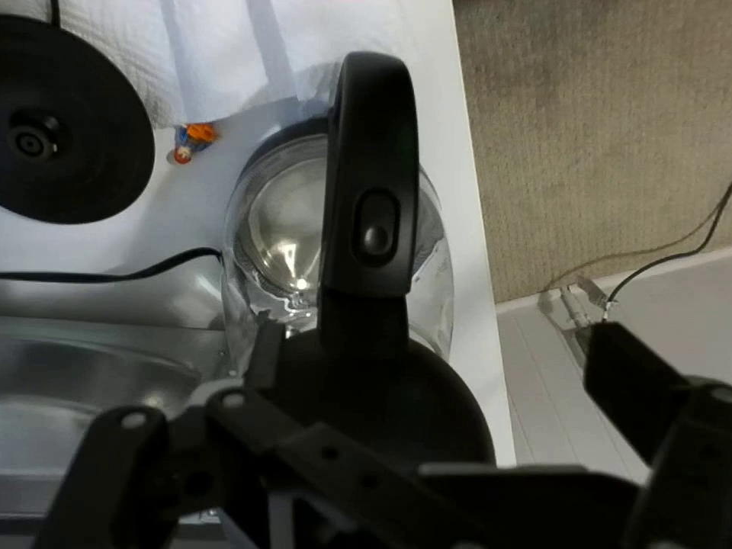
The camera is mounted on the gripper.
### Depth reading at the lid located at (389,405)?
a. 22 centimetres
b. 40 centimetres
a

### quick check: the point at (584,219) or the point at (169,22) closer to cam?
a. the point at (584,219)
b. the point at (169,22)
b

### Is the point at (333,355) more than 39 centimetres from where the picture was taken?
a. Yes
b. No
b

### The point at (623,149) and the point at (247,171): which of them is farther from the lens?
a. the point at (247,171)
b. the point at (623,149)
b

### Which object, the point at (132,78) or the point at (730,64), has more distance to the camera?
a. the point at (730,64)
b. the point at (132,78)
a

